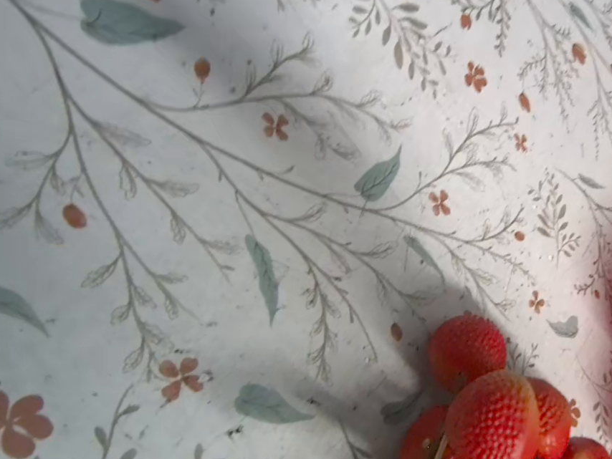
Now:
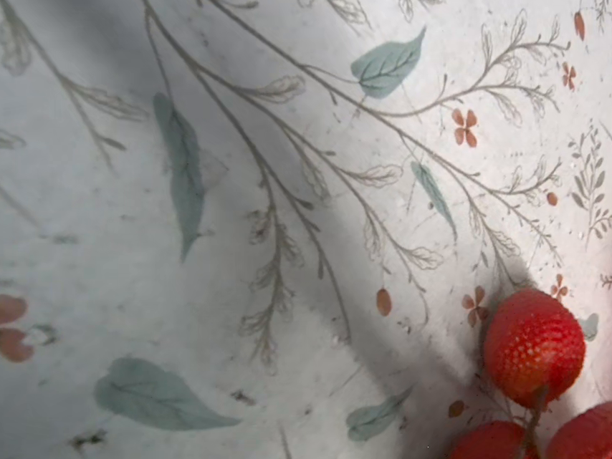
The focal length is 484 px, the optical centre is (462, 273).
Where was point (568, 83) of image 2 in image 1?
[521, 147]
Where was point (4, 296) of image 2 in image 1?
[188, 358]
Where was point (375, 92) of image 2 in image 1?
[372, 197]
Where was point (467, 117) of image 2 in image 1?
[440, 195]
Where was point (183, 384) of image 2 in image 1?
[279, 396]
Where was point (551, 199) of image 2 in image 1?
[519, 236]
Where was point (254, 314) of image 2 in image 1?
[314, 351]
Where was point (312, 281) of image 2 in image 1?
[347, 325]
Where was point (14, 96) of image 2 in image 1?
[181, 255]
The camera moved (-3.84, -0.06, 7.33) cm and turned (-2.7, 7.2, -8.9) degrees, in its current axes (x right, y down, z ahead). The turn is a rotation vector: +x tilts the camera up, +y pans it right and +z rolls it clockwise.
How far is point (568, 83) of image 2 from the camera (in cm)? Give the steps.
Match in image 1: (521, 147)
Lens distortion: small, but non-square pixels can throw off triangulation
Depth ≈ 22.4 cm
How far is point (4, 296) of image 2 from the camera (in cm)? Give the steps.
Match in image 1: (188, 358)
Lens distortion: small
Without the rotation = (188, 358) rotated by (2.7, -7.2, 8.9) degrees = (94, 289)
Parallax in x = 94 − 4 = 90 px
Pixels from centre = 94 − 462 = -368 px
Depth = (focal length × move right − pixels from centre × move ahead) / parallax = (484 × (-3.84) − (-368) × 7.33) / 90 = (-1858.56 − (-2697.44)) / 90 = 838.88 / 90 = 9.3 cm
